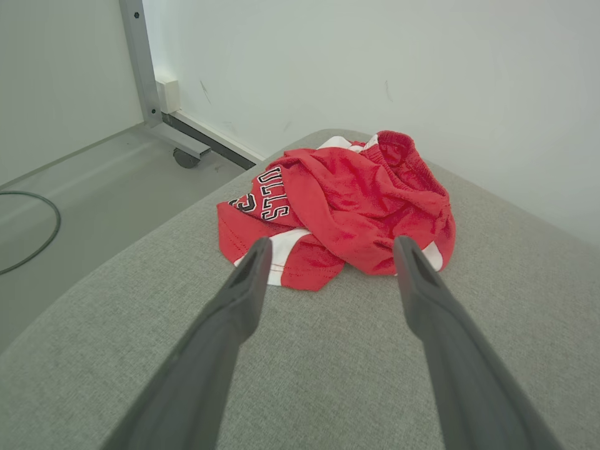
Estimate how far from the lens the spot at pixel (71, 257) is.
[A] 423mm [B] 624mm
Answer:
B
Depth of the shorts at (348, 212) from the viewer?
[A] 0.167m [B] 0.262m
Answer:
B
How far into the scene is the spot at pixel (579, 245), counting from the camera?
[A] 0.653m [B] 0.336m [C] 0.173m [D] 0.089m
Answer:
B
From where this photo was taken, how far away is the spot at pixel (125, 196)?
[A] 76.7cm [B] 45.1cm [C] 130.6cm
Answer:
A
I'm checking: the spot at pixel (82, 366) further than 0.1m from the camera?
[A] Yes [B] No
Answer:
A
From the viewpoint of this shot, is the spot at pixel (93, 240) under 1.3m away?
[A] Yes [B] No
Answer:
A
